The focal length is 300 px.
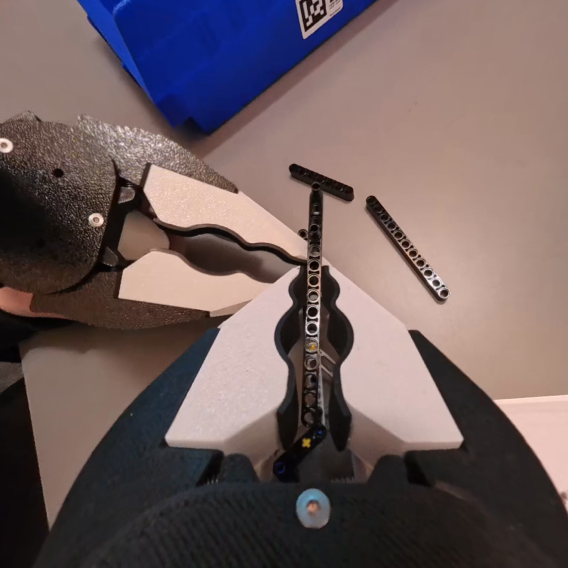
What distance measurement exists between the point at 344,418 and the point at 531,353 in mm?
159

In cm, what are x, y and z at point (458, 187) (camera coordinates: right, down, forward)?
(12.1, -6.6, 19.9)

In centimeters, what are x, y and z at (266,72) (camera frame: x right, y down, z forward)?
(-1.2, -17.3, 25.9)

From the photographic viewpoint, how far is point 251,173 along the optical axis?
25.4cm

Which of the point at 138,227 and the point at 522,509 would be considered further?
the point at 138,227

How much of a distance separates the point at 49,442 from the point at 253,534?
27.2cm

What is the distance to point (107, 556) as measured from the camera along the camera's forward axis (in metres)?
0.045

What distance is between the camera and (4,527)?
24.7 cm

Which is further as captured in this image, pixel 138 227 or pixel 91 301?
pixel 138 227

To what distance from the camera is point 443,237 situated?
0.193m

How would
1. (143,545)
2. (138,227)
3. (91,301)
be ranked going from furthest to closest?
(138,227) > (91,301) > (143,545)

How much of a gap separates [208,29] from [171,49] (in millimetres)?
28

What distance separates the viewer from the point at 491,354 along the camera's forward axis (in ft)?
0.542

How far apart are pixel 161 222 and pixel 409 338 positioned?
0.123 m

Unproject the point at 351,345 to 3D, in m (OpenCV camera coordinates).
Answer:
(0.020, 0.018, 0.086)

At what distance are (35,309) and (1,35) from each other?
47.8cm

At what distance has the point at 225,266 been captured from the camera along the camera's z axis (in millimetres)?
237

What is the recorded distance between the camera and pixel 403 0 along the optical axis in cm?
25.5

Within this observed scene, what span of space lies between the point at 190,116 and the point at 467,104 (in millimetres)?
209

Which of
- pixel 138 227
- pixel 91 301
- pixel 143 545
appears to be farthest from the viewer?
pixel 138 227

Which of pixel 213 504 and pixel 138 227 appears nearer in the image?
pixel 213 504

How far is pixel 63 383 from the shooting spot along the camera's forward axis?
0.253 meters

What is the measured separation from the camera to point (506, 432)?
0.059 meters
